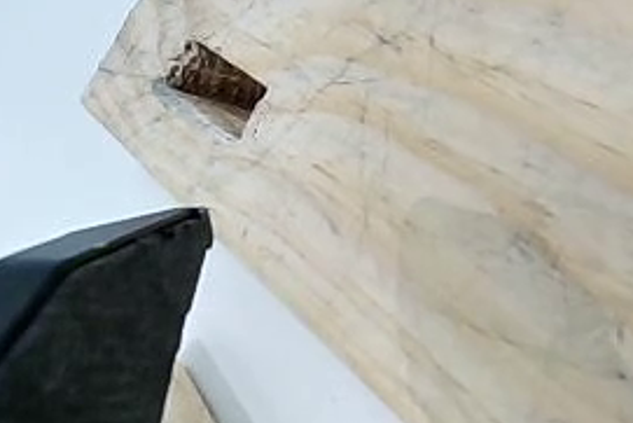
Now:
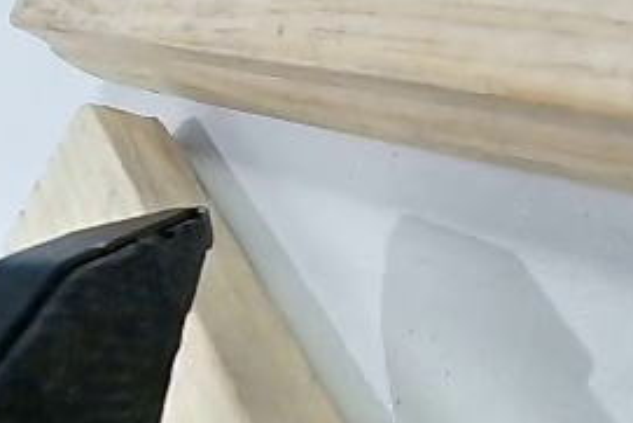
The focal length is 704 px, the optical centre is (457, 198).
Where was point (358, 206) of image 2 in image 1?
out of view
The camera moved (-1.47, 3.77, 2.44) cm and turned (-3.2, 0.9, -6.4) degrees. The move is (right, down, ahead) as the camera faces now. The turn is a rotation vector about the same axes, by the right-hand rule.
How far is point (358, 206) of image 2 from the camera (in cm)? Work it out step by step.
Match in image 1: out of view, so can't triangulate
Estimated depth ≈ 13.0 cm
